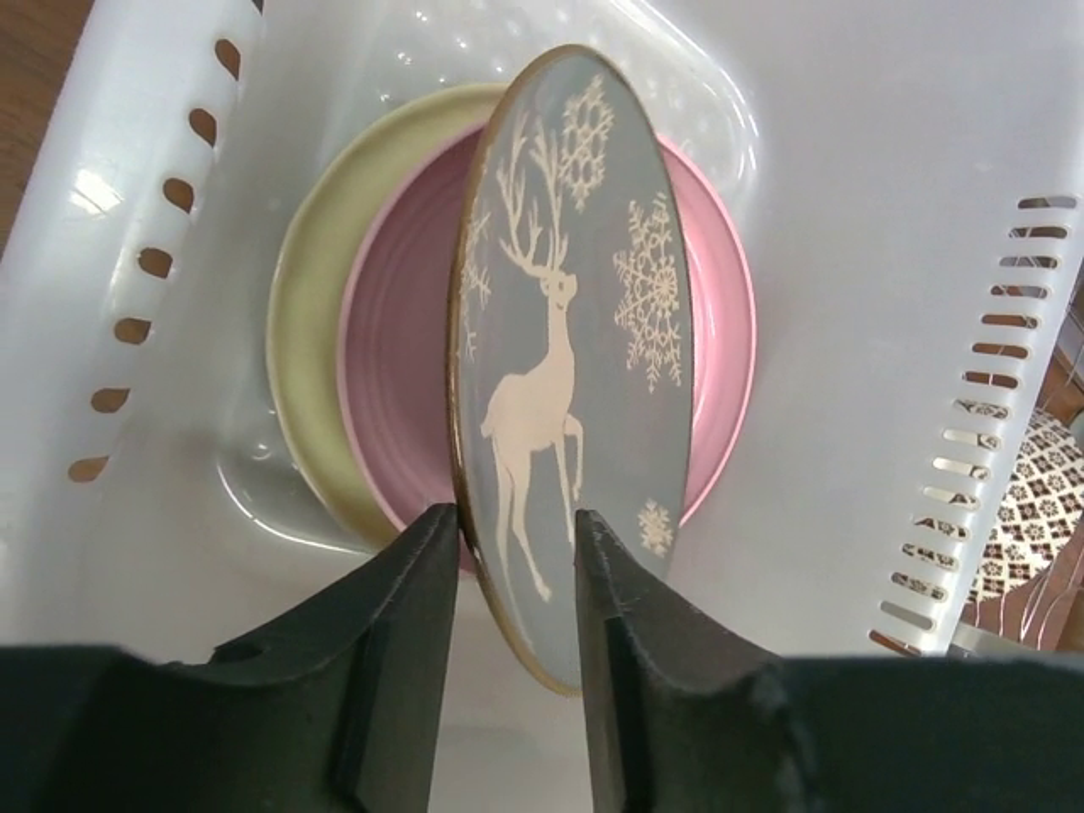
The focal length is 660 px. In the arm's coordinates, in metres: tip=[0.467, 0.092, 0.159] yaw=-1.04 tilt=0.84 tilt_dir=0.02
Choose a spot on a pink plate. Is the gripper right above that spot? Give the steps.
Pink plate: at (393, 326)
Going straight down, the gripper lands at: (508, 516)
Error right in the image ≈ 0.006 m, after correcting for the viewing angle (in raw pixels, the point is left of the landing spot)
Error up in the image ≈ 0.043 m
Image right, in the arm's axes = (cos(yaw), sin(yaw)) = (cos(-1.04), sin(-1.04)) = (0.506, -0.862)
Image up, in the arm's axes = (-sin(yaw), cos(yaw)) = (0.862, 0.506)
Move = error right * image right + error up * image up = 0.006 * (0.506, -0.862) + 0.043 * (0.862, 0.506) = (0.040, 0.017) m
New position = tip + move = (0.467, 0.092) + (0.040, 0.017) = (0.507, 0.109) m
Length of the move = sqrt(0.040^2 + 0.017^2) = 0.043 m
Lined up (within 0.02 m)? 0.043 >= 0.02, so no
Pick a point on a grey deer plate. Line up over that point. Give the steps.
Grey deer plate: at (569, 326)
Going straight down, the gripper lands at: (508, 516)
Error right in the image ≈ 0.029 m
Error up in the image ≈ 0.043 m
Image right, in the arm's axes = (cos(yaw), sin(yaw)) = (cos(-1.04), sin(-1.04)) = (0.506, -0.862)
Image up, in the arm's axes = (-sin(yaw), cos(yaw)) = (0.862, 0.506)
Move = error right * image right + error up * image up = 0.029 * (0.506, -0.862) + 0.043 * (0.862, 0.506) = (0.052, -0.003) m
New position = tip + move = (0.467, 0.092) + (0.052, -0.003) = (0.519, 0.089) m
Length of the move = sqrt(0.052^2 + (-0.003)^2) = 0.052 m
Lined up before the move (within 0.02 m)? 0.052 >= 0.02, so no
